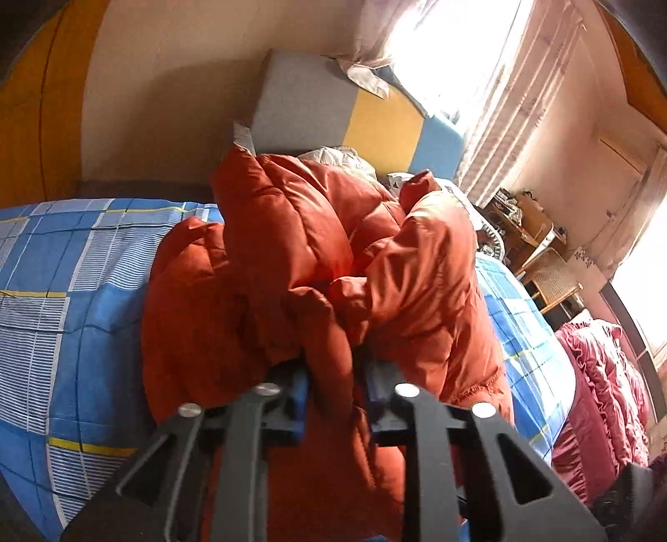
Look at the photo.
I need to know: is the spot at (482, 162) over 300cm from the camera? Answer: no
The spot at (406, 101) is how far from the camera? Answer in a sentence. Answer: The z-distance from the camera to the spot at (406, 101) is 90.2cm.
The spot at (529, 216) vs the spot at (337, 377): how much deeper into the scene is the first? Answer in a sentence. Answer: The distance from the camera to the spot at (529, 216) exceeds that to the spot at (337, 377) by 164.1cm.
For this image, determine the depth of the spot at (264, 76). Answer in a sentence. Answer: The depth at the spot at (264, 76) is 66.2cm.
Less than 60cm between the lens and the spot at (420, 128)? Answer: no
